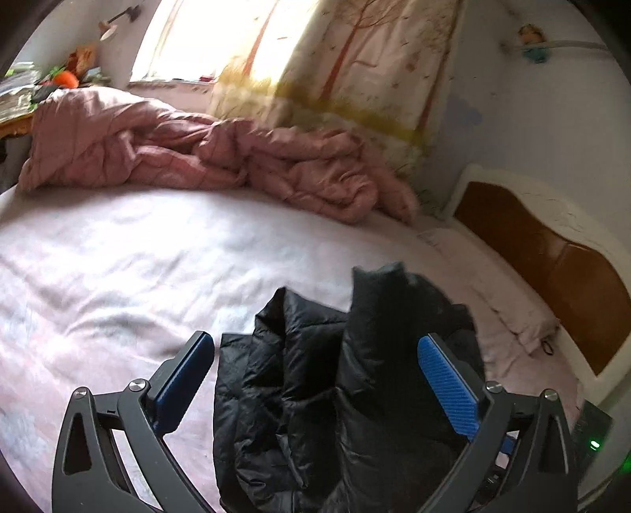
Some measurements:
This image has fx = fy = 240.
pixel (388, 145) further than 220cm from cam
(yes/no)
No
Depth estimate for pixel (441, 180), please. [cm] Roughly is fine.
133cm
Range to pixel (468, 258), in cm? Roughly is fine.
74cm
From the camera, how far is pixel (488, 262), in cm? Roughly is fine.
68cm
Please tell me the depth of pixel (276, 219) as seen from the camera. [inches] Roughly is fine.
23in
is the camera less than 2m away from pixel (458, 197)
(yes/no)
Yes
